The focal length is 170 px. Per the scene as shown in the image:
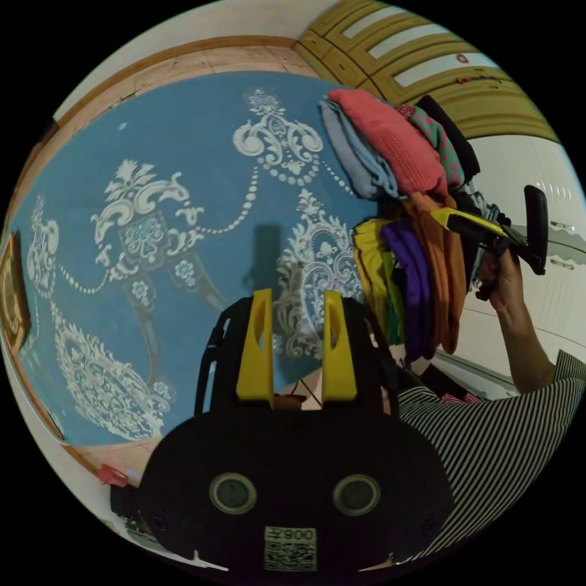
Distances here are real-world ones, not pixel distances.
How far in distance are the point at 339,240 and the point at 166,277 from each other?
58.0cm

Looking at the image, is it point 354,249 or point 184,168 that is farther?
point 354,249

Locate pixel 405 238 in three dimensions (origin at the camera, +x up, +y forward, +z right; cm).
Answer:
(18.4, 44.4, 33.6)

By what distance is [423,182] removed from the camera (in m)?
0.379

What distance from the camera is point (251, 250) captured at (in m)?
0.483

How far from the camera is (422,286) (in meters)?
0.440

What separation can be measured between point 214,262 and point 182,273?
99mm

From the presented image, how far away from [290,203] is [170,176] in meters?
0.390

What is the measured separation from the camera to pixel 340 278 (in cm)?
62.2

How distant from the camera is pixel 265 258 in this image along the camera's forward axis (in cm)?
50.3

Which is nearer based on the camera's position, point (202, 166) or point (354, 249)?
point (202, 166)

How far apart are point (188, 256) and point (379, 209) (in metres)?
0.764

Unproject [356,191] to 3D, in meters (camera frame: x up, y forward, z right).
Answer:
(0.433, 0.589, 0.245)

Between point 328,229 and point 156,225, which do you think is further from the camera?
point 328,229

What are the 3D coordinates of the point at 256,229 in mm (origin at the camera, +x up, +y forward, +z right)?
(205, 476, -118)

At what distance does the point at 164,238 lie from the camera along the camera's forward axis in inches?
14.98

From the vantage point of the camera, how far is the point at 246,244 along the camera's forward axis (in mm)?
475

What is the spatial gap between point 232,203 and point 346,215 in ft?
1.336

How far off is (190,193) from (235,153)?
188 mm

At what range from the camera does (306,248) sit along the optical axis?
548 mm

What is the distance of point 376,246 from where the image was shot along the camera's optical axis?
55.8cm
